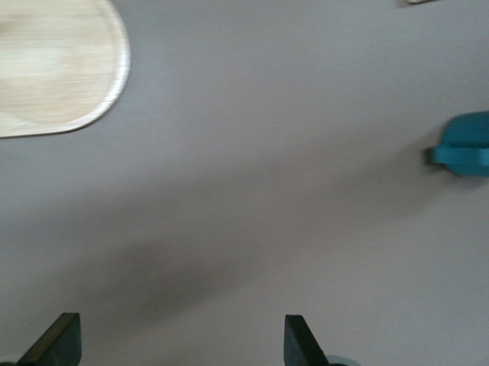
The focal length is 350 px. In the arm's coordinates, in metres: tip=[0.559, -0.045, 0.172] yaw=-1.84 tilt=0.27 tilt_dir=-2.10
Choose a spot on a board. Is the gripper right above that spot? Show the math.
Board: at (22, 54)
Where the gripper would land: (147, 229)
Error right in the image ~ -0.094 m
Error up in the image ~ 0.158 m
Image right, in the arm's axes = (cos(yaw), sin(yaw)) = (cos(-1.84), sin(-1.84)) = (-0.266, -0.964)
Image up, in the arm's axes = (-sin(yaw), cos(yaw)) = (0.964, -0.266)
Move = error right * image right + error up * image up = -0.094 * (-0.266, -0.964) + 0.158 * (0.964, -0.266) = (0.177, 0.049) m
Target = tip + move = (0.559, -0.045) + (0.177, 0.049) = (0.736, 0.004) m
Length of the move = sqrt(0.177**2 + 0.049**2) = 0.184 m
Lined up (within 0.02 m)? 0.184 >= 0.02, so no
